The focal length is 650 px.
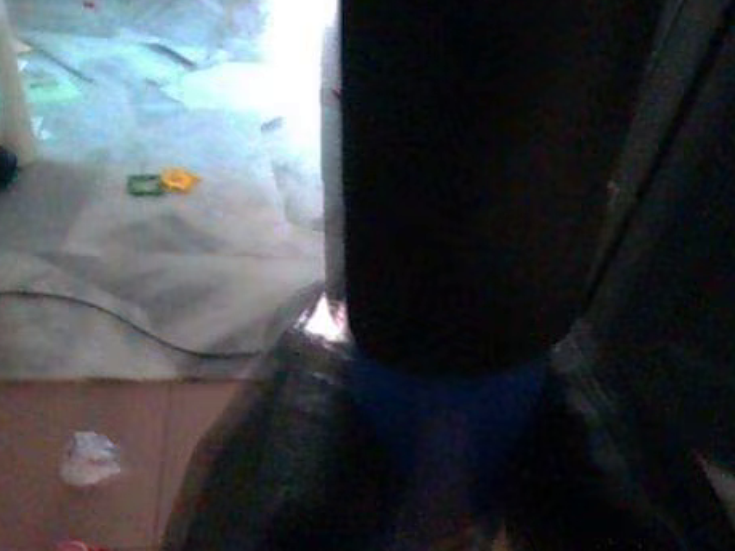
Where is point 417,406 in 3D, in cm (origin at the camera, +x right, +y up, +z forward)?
(0.5, -1.3, 6.6)

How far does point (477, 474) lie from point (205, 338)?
112.4cm

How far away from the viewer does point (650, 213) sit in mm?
970

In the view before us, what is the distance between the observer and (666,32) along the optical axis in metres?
0.824

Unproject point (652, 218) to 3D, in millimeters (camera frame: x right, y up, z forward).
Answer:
(427, 85, 973)

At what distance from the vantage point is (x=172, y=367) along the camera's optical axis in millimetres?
1093

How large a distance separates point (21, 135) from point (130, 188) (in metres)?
0.246

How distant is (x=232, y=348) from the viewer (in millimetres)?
1146

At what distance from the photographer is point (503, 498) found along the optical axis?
78mm

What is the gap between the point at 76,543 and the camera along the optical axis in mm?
849

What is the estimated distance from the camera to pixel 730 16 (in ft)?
2.592

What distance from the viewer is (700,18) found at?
80.0 centimetres

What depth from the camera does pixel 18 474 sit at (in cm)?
91.4

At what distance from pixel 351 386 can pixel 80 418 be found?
1.038m

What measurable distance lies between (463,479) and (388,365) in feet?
0.060

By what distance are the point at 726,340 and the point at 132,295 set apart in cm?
100.3

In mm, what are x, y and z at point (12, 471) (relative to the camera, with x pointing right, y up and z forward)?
(-492, -272, 914)

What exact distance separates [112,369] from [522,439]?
109.5 cm
